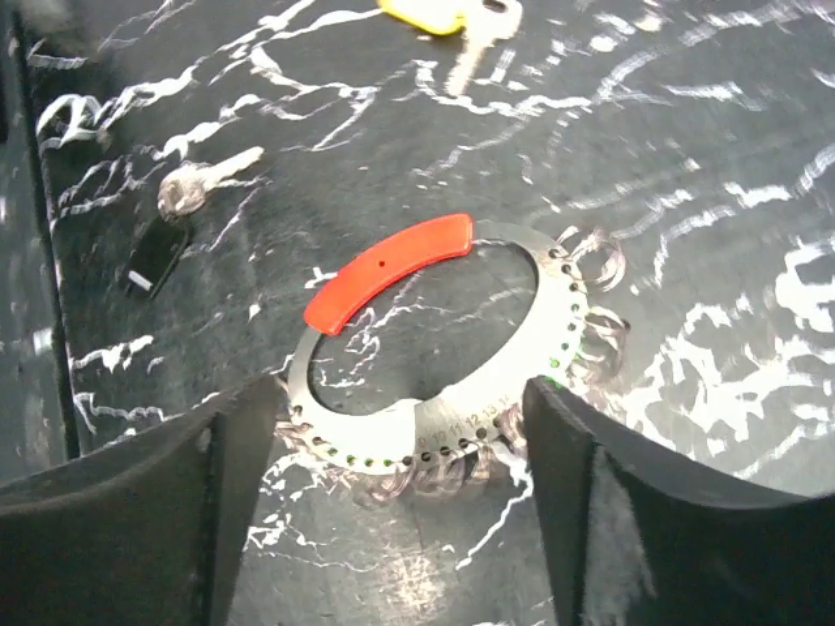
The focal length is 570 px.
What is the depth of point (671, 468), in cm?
8.0
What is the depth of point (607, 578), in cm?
9.0
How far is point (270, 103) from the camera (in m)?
0.275
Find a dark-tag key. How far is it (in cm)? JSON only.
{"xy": [166, 238], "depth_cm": 27.0}
